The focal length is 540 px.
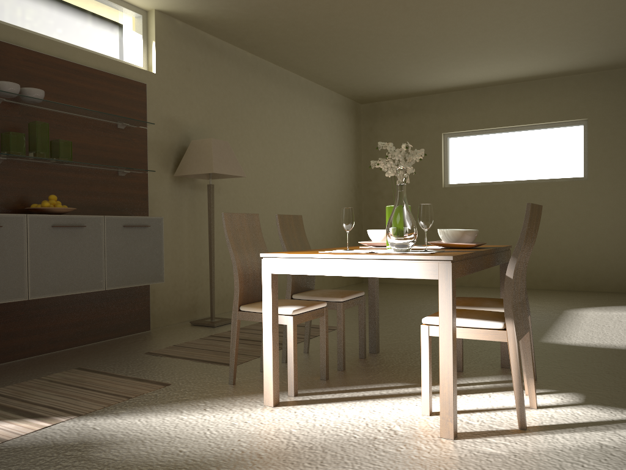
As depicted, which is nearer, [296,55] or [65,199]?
[65,199]

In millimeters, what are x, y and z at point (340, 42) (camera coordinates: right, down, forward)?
(305, -2153, 6071)

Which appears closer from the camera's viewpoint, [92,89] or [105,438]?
[105,438]

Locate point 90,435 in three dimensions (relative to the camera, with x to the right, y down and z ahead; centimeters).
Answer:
(-100, 90, 243)

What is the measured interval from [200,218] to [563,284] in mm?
5157

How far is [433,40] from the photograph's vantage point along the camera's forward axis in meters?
6.05

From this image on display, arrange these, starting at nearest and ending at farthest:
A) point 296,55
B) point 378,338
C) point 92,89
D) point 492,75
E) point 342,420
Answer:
point 342,420 → point 378,338 → point 92,89 → point 296,55 → point 492,75

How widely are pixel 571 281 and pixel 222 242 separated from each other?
492cm

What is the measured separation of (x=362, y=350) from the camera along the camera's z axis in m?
3.81

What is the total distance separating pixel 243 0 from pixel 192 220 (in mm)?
2148

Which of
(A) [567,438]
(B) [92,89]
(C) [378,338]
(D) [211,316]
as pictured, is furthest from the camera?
(D) [211,316]

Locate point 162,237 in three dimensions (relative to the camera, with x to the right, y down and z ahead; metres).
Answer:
(-1.29, 0.02, 4.64)

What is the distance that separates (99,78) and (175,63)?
1.00 m

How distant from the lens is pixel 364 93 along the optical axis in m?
8.36

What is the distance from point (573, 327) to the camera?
15.9 feet

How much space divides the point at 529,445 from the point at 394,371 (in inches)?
49.6

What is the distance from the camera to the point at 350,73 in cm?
727

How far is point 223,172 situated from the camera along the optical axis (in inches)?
200

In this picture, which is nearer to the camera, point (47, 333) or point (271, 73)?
point (47, 333)

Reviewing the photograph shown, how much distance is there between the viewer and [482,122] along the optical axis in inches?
320

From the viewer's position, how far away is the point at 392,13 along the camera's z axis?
5.28m

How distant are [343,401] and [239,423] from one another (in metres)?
0.60

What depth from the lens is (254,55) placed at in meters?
6.47
